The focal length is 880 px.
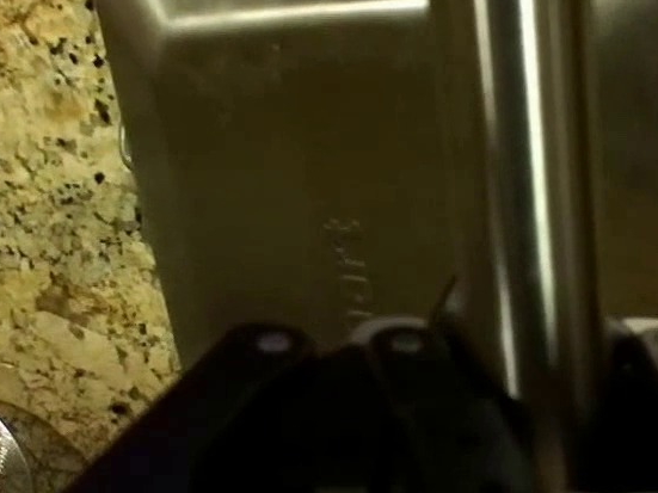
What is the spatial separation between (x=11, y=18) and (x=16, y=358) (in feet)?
0.724

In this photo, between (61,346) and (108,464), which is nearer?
(108,464)

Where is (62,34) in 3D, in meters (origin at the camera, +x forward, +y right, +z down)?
(0.484, -0.146, -0.117)

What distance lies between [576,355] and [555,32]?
46 mm

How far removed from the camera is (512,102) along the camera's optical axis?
0.114 m

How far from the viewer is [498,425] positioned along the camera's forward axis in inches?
3.95

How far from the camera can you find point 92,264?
535 millimetres

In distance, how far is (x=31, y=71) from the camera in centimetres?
49.7

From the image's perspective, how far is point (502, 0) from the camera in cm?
11.1

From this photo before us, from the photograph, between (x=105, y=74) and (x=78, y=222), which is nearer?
(x=105, y=74)

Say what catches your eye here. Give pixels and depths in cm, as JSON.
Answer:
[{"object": "handle", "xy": [512, 47], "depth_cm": 11.2}]

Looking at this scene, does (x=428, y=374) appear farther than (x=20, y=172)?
No

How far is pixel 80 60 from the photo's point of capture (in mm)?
487

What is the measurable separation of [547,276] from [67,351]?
1.609 ft

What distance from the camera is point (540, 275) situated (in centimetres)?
12.0

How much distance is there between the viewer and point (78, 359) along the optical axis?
565 millimetres

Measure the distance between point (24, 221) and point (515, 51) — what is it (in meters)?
0.472

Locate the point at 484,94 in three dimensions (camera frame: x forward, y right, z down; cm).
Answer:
(11.5, 2.1, -2.0)
